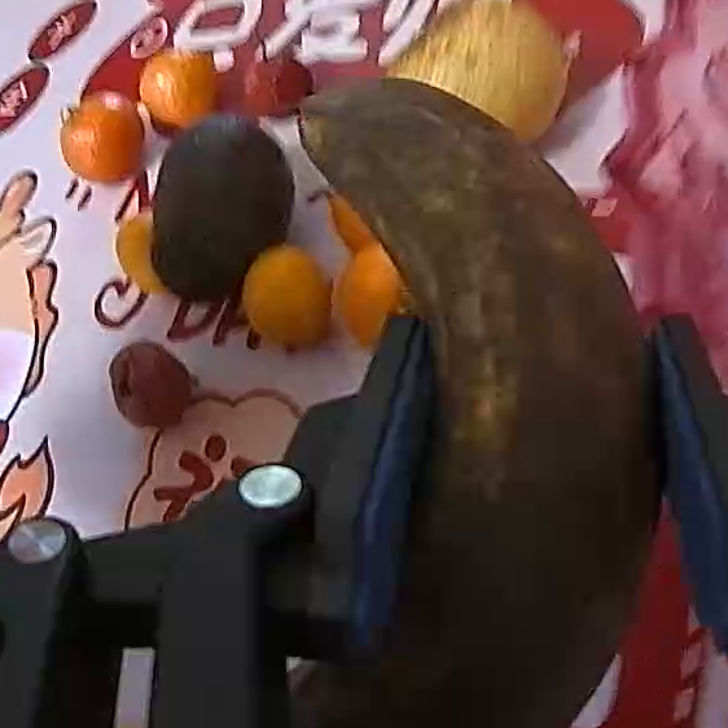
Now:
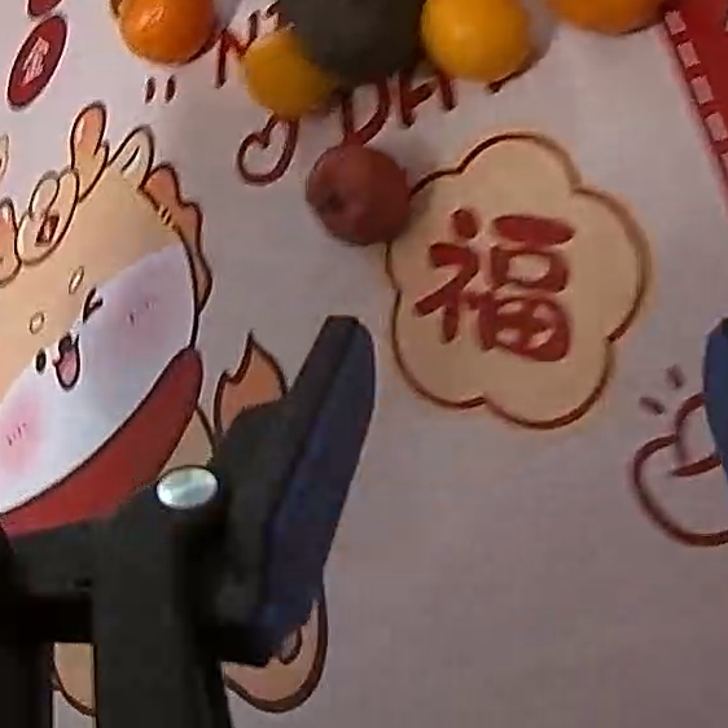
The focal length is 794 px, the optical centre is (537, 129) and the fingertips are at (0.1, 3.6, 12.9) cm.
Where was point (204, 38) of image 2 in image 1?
[123, 170]
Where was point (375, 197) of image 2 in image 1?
[154, 396]
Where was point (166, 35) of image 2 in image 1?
[90, 159]
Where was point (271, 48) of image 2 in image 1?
[141, 229]
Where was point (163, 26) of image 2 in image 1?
[91, 150]
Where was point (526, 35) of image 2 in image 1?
[324, 319]
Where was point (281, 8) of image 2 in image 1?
[156, 203]
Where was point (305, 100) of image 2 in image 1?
[151, 284]
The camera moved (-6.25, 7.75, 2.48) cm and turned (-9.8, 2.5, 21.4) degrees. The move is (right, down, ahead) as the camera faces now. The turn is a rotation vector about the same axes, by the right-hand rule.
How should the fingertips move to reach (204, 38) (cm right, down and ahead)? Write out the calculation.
Match in image 1: (123, 170)
Lens distortion: too large to triangulate
Depth ≈ 32.0 cm
Right of the camera ≈ -14.4 cm
Down from the camera ≈ -3.9 cm
From the fingertips = (right, down, depth) − fingertips = (-14.4, -3.9, 32.0) − (0.1, 3.6, 12.9) = (-14.5, -7.5, 19.1) cm
Is that point where the fingertips would close? no
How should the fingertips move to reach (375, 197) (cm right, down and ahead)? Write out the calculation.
Match in image 1: (154, 396)
Lens distortion: too large to triangulate
Depth ≈ 23.2 cm
Right of the camera = (x − centre x) × depth / focal length = (375 − 537) × 23.2 / 794 = -4.7 cm
Down from the camera = (y − centre y) × depth / focal length = (197 − 129) × 23.2 / 794 = 2.0 cm
From the fingertips = (right, down, depth) − fingertips = (-4.7, 2.0, 23.2) − (0.1, 3.6, 12.9) = (-4.8, -1.6, 10.3) cm
Is that point where the fingertips would close? no
